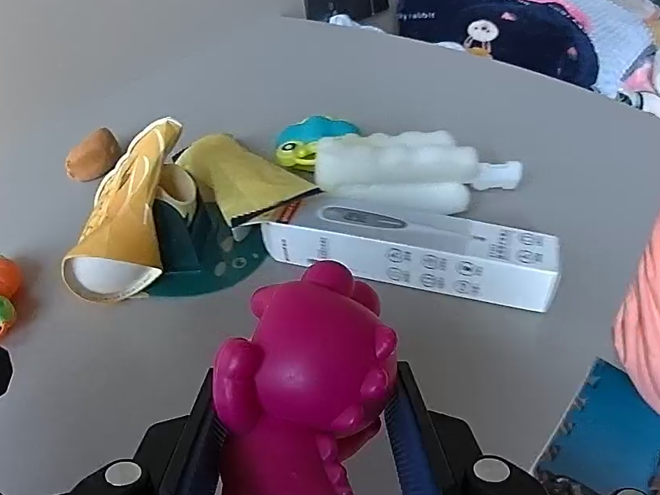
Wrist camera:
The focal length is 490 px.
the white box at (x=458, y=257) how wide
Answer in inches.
1.4in.
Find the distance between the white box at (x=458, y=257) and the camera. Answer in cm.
20.7cm.
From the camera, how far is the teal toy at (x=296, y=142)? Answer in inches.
11.3in.
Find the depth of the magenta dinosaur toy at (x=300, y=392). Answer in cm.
9.2cm.
